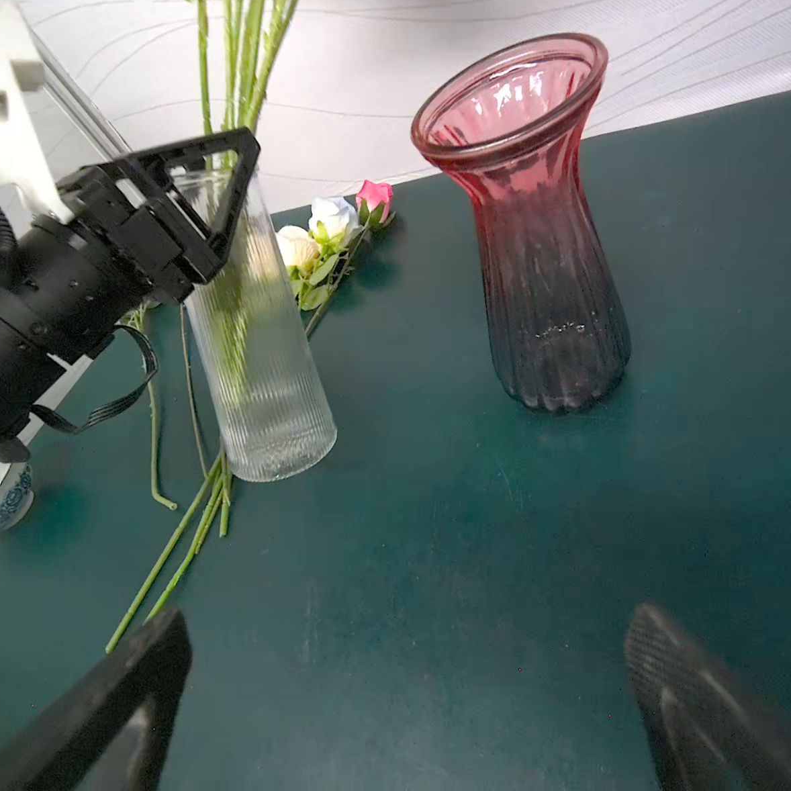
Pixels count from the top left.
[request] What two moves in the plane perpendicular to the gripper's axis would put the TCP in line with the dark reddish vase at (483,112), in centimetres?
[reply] Shift 4.7 cm right and 10.1 cm up.
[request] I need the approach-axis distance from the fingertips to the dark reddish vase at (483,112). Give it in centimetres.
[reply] 24.7 cm in the pointing direction.
